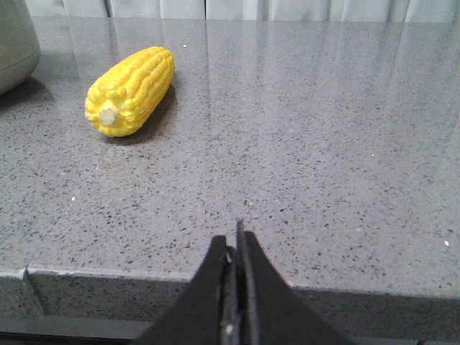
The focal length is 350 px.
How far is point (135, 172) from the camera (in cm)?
25.5
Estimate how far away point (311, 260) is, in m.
0.187
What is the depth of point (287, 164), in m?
0.265
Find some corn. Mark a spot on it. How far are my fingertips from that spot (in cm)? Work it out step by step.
Where the fingertips would meet: at (236, 261), depth ≈ 11.7 cm
Corn: at (131, 90), depth ≈ 27.4 cm
Ahead = object depth - fingertip depth = 27.4 - 11.7 = 15.7 cm
Right of the fingertips ≈ -7.7 cm
Down from the fingertips ≈ -8.9 cm
Straight-line distance = √(ahead² + right² + down²) = √(15.7² + (-7.7)² + (-8.9)²) = 19.6 cm
